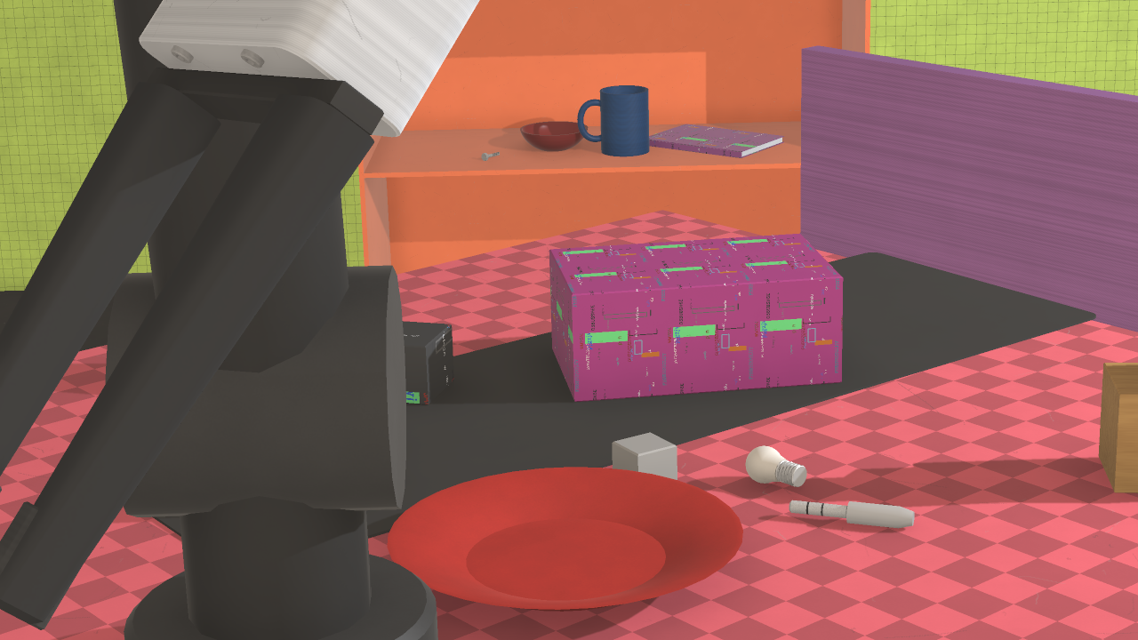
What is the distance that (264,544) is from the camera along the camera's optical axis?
32.54 inches

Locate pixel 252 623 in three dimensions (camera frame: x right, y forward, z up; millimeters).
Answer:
(-129, 838, -124)

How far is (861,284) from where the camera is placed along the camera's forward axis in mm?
1428

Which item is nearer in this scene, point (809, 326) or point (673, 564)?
point (673, 564)

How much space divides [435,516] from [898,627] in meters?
0.239

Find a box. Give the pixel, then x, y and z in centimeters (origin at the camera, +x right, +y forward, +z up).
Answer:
(695,316), at (7.4, 120.6, 0.2)

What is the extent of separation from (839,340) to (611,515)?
248mm

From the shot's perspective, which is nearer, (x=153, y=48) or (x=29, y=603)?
(x=29, y=603)

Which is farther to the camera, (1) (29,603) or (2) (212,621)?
(2) (212,621)

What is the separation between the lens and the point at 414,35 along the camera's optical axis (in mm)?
413

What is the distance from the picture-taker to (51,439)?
1180 mm

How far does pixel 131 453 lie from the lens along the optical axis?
0.393 meters

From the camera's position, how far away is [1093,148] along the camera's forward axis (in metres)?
1.518

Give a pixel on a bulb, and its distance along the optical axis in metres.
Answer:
[773,468], 1.073 metres

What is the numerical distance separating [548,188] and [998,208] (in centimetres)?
180.4

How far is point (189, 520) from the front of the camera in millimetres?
840

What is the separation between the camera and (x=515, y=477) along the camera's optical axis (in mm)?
1061

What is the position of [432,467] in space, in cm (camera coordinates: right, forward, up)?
(-7.4, 111.8, -8.0)

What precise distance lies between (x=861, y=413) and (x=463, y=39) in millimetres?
2190
